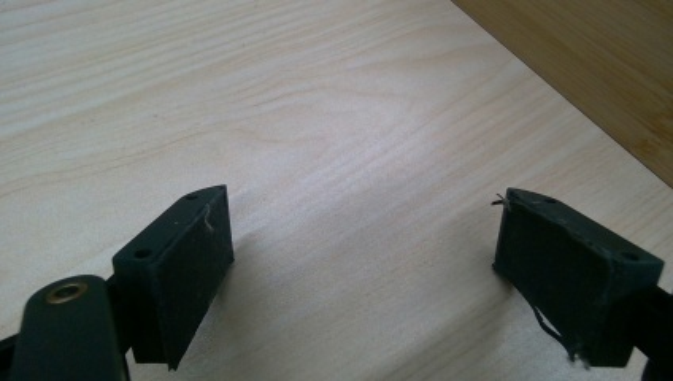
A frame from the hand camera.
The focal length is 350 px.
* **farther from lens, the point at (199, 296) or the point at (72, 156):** the point at (72, 156)
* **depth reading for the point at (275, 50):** 144 millimeters
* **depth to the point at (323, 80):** 136 millimeters
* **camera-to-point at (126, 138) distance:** 122 millimeters
